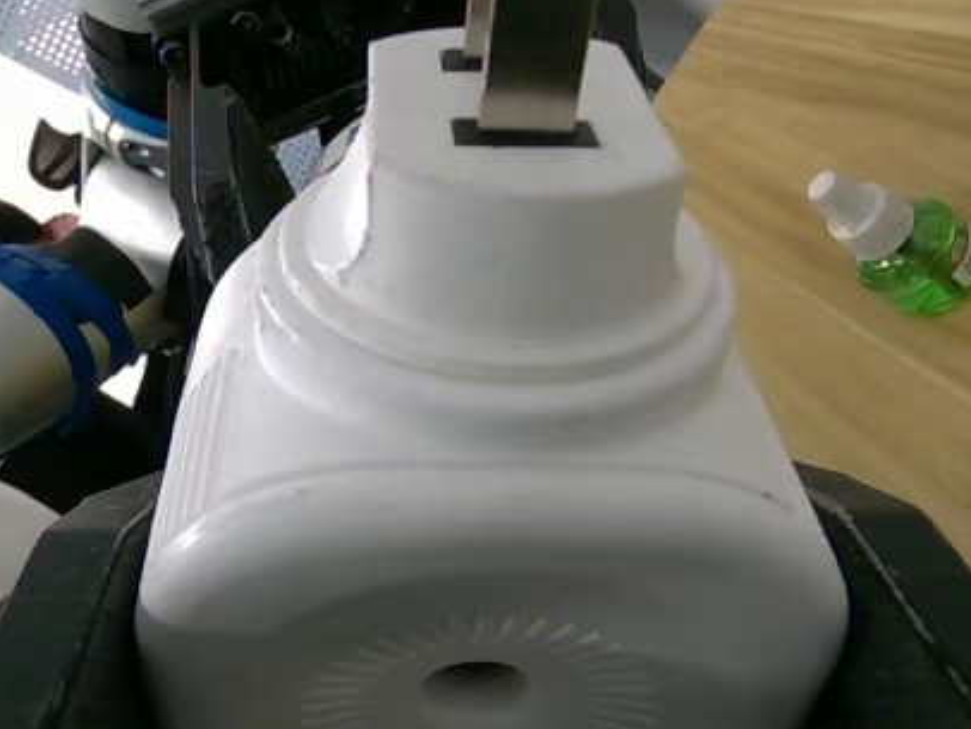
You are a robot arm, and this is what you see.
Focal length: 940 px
Judging by true size rather than image size, which is smaller: the white cap at (869, 216) or the green bottle?
white cap

Relative to the white cap at (869, 216), where is the green bottle at (921, 256) along the camera's left/right, up/down and forward/back axes? (in inches) Count right and up and forward as positive.
1.1, -0.6, 0.4

